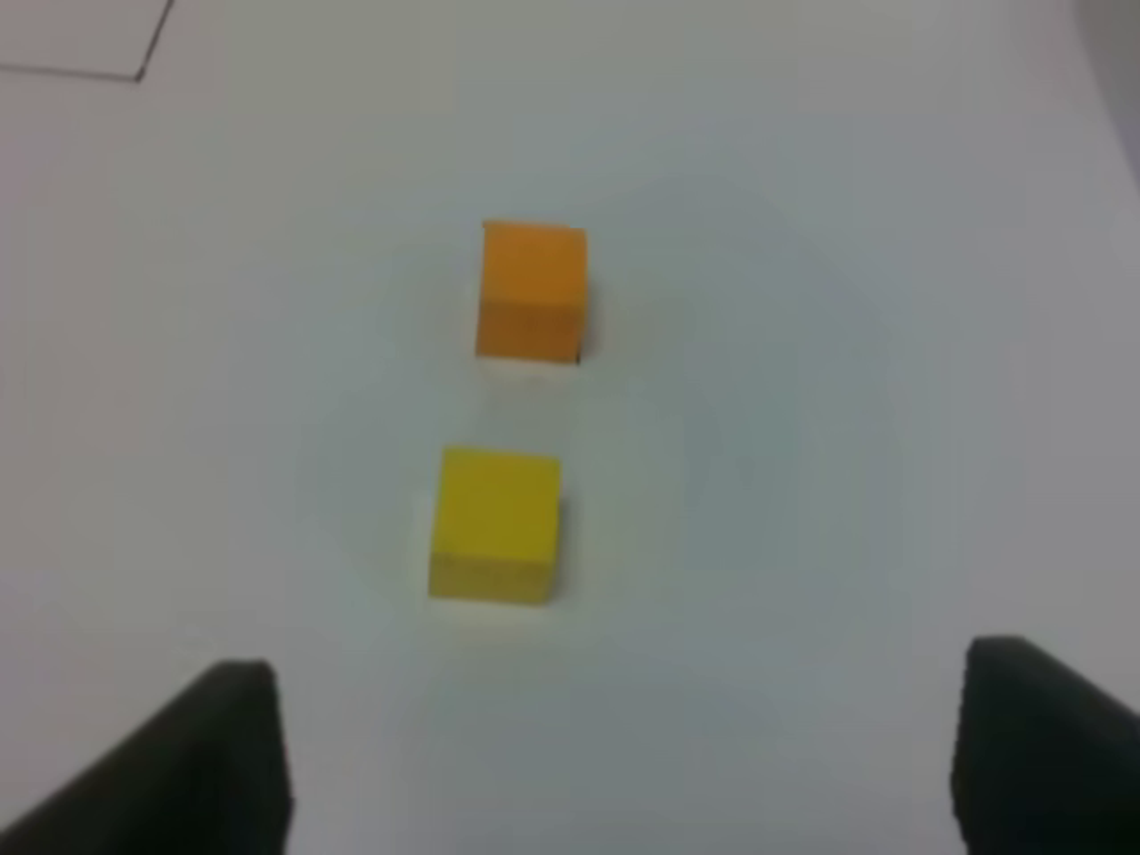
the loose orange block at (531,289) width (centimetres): 4.0
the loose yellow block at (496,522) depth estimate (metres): 0.359
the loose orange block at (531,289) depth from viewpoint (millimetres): 411
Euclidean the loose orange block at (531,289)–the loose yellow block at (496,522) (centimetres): 10.0
